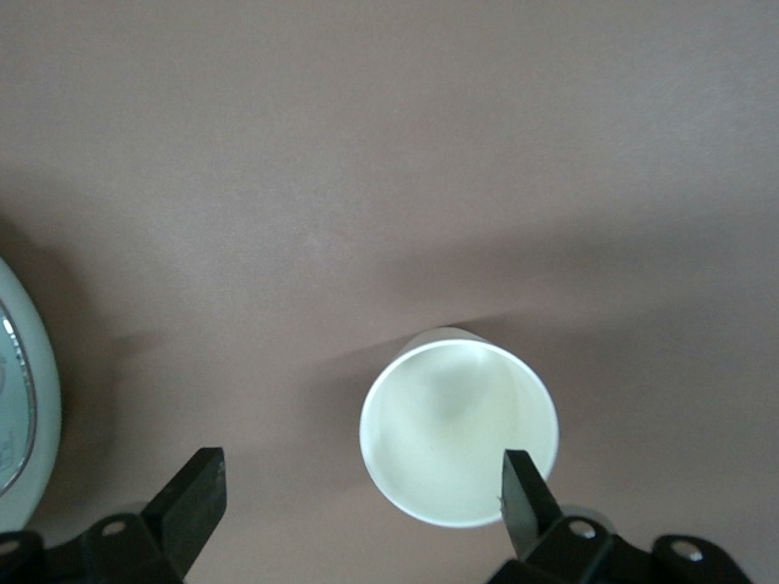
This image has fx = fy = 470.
### Gripper pointing at the white cup at column 455, row 400 with under 3 cm of offset from its axis?
A) No
B) Yes
A

### How far is it, along the gripper's heading, from the fingertips to the white cup at column 455, row 400?
A) 6.9 cm
B) 9.9 cm
B

